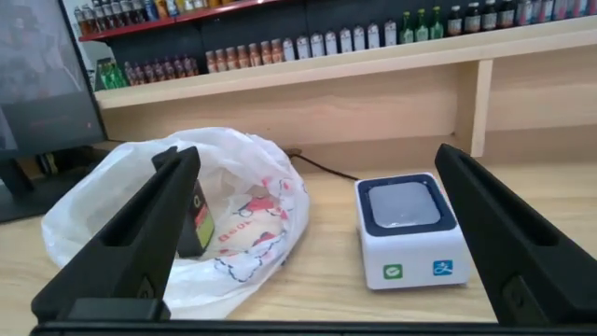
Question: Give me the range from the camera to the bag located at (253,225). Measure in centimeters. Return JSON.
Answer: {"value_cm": 44.5}

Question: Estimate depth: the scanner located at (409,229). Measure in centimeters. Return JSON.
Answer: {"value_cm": 29.4}

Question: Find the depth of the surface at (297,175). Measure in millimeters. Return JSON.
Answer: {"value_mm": 448}

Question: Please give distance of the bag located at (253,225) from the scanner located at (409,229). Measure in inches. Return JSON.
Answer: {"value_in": 9.0}

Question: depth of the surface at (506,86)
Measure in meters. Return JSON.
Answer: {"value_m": 0.512}

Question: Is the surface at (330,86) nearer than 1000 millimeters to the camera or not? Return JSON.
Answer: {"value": true}

